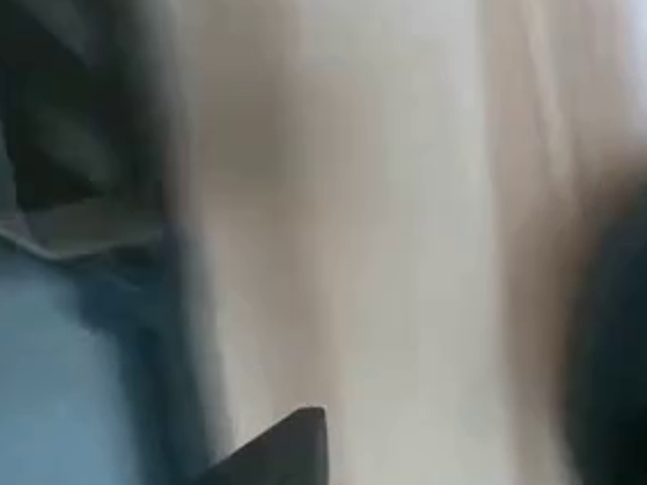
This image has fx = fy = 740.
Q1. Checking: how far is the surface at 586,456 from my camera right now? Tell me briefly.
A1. Around 4.9 inches.

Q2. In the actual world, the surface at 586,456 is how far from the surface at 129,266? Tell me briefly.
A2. Roughly 3.5 inches in a straight line.

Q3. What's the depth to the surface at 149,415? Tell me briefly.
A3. 5.6 inches.

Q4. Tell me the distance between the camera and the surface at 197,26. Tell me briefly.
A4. That's 5.2 inches.

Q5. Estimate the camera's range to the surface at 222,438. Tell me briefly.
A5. Roughly 5.5 inches.

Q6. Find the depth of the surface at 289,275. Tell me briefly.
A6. 5.3 inches, roughly.

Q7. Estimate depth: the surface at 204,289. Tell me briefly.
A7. Depth: 5.4 inches.

